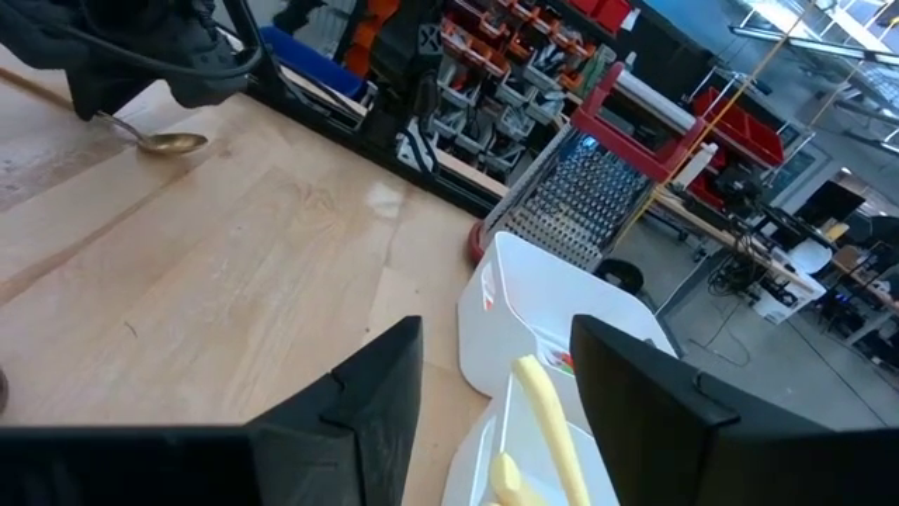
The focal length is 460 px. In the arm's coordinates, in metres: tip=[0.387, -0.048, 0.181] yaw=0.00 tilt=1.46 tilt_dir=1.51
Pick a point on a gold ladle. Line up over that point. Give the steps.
Gold ladle: pixel (170, 145)
Going straight down, the gripper lands: below the image
Gap right in the image ≈ -0.210 m
Gap up in the image ≈ 0.307 m
Image right, in the arm's axes = (cos(yaw), sin(yaw)) = (cos(0.00), sin(0.00)) = (1.000, 0.000)
Image up, in the arm's axes = (-sin(yaw), cos(yaw)) = (0.000, 1.000)
Move = gap right × image right + gap up × image up = -0.210 × (1.000, 0.000) + 0.307 × (0.000, 1.000) = (-0.210, 0.307) m
Goal = tip + move = (0.387, -0.048) + (-0.210, 0.307) = (0.177, 0.259) m
Length of the move = √((-0.210)² + 0.307²) = 0.372 m
Lined up to begin with (within 0.02 m)? 0.372 ≥ 0.02, so no
